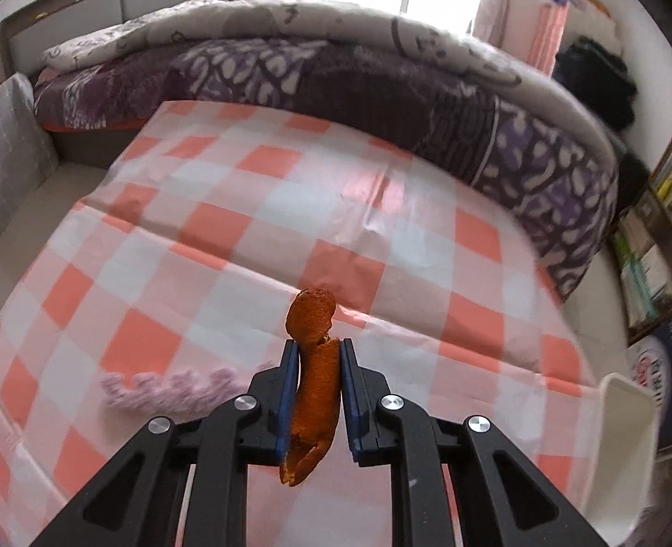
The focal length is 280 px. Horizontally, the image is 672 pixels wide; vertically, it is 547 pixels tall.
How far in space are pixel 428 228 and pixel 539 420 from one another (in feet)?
0.649

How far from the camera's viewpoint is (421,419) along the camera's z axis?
0.221ft

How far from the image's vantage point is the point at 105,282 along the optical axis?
0.183 metres

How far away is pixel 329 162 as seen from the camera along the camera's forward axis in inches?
11.24

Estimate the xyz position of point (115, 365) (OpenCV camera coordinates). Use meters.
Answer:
(-0.158, 0.066, 0.151)

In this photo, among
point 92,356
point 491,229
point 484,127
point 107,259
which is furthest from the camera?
point 484,127

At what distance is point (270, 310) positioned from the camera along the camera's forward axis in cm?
19.2

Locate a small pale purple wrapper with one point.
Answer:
(172, 390)

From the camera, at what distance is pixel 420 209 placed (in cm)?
26.3

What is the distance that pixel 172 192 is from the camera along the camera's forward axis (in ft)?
0.773

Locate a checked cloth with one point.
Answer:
(213,260)

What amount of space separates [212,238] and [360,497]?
0.715 ft

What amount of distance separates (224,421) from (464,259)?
232 mm

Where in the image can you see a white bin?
(623, 444)

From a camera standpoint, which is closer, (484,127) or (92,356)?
(92,356)

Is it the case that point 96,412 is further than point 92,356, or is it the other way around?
point 92,356

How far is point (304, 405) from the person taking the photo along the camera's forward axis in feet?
0.305

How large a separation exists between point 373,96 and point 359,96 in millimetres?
19

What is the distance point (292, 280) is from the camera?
0.673 ft

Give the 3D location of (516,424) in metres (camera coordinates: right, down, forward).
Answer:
(0.139, 0.112, 0.160)
